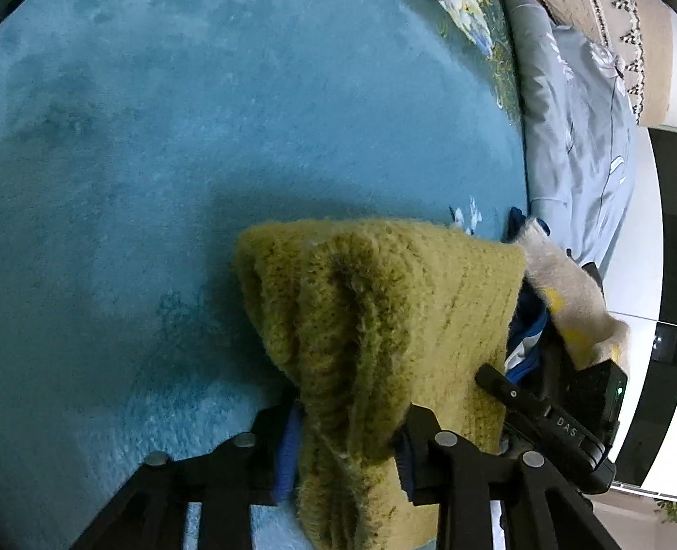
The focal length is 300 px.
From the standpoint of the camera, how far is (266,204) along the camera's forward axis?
11.5 cm

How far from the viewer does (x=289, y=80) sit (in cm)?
11.6

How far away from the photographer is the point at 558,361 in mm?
283

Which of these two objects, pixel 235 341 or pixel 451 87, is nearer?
pixel 235 341

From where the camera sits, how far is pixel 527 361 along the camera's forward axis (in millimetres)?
300

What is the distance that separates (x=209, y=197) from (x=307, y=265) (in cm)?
4.7

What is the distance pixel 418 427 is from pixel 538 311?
29.0cm

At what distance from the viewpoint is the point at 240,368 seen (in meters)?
0.11

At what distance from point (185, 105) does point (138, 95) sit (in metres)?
0.02

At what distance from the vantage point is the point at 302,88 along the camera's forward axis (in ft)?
0.40

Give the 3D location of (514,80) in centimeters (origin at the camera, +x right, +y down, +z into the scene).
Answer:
(33.0, -38.4, 40.5)

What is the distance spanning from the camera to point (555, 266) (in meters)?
0.28

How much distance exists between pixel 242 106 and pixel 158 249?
66 mm

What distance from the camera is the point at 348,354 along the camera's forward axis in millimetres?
91

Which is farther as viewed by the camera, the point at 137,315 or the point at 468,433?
the point at 468,433

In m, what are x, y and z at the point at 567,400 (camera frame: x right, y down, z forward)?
(0.283, 0.144, 0.260)

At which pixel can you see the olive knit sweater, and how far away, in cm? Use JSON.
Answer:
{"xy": [382, 314], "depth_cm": 8.5}

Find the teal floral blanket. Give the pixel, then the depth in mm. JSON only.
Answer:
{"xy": [149, 168], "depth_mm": 82}

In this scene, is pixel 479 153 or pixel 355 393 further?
pixel 479 153
